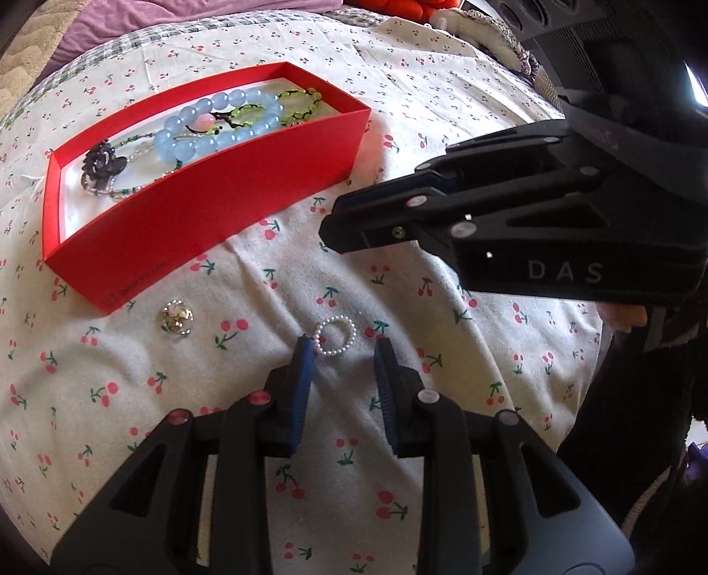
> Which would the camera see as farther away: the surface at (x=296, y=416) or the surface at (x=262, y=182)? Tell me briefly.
The surface at (x=262, y=182).
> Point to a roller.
The camera can't see the roller from here.
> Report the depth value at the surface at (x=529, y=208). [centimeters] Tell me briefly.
5.6 centimetres.
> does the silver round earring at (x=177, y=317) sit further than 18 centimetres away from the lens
nope
